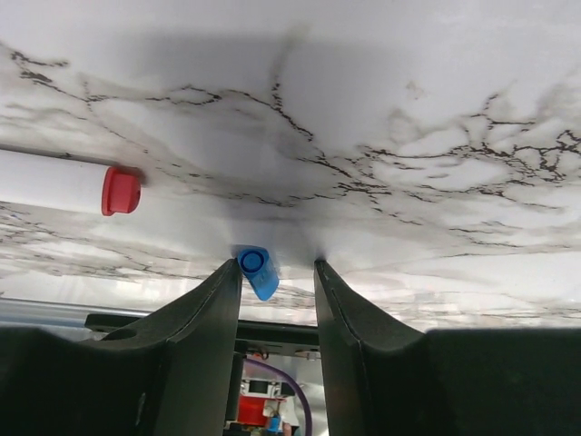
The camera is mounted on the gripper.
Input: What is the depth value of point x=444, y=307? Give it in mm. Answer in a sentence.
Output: The camera is 192 mm from point x=444, y=307.
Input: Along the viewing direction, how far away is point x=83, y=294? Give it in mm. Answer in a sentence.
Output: I'd say 228 mm.
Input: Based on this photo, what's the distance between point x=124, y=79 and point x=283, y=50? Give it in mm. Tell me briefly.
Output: Roughly 32 mm.
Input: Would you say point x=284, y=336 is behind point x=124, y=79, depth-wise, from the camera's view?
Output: Yes
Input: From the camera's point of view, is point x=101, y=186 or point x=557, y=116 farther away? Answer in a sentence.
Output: It's point x=101, y=186.
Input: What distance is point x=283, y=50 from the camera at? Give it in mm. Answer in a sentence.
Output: I'd estimate 61 mm.
